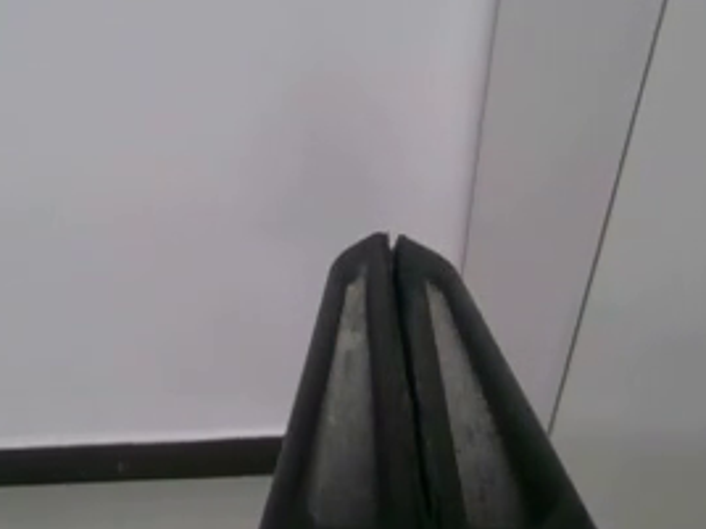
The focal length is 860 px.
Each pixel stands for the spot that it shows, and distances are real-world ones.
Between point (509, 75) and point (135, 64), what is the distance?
0.882ft

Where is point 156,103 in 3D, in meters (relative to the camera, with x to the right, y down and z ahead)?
(-0.150, -0.121, 0.652)

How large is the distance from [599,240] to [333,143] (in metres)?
0.286

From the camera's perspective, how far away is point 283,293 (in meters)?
0.778

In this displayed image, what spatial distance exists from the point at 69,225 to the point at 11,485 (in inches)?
13.59

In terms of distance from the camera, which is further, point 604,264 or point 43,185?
point 43,185

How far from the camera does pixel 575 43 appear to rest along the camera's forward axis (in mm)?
469

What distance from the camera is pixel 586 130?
0.464 metres

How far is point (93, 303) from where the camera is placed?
0.762 meters

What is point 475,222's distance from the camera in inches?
27.98

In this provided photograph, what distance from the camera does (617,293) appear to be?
1.587 ft

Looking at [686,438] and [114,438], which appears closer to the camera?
[686,438]

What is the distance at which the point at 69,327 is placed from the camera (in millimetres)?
777

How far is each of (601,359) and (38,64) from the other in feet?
1.447

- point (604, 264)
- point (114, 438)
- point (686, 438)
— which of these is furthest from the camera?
point (114, 438)

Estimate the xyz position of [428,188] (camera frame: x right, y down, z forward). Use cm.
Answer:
(6.1, -6.3, 72.1)

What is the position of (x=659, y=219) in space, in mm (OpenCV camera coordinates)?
(158, -23, 452)

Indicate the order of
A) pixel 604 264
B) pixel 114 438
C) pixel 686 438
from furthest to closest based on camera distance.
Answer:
pixel 114 438 → pixel 686 438 → pixel 604 264

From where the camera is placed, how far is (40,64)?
2.043 ft

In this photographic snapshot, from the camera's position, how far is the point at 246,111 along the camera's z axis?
0.665 m

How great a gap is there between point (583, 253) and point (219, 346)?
42.6 centimetres

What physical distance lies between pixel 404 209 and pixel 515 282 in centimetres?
15.5
